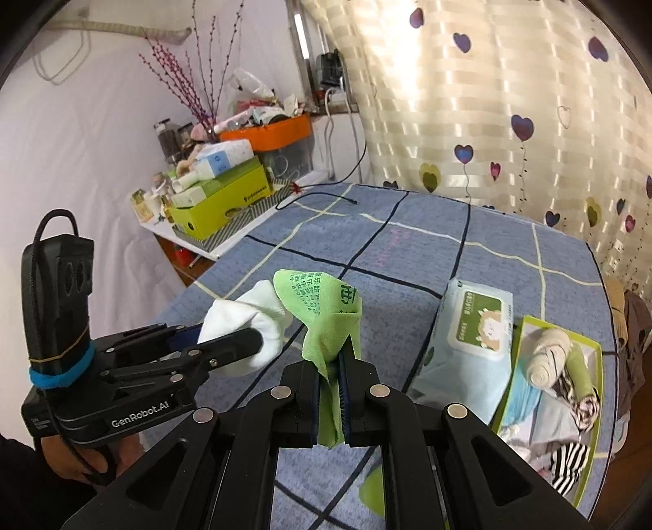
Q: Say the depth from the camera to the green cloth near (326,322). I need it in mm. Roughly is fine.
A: About 108 millimeters.
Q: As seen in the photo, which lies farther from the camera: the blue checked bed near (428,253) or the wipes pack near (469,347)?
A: The blue checked bed.
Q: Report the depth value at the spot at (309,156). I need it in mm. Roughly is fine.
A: About 802 millimeters.
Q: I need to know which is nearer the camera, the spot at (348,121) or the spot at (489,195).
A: The spot at (489,195).
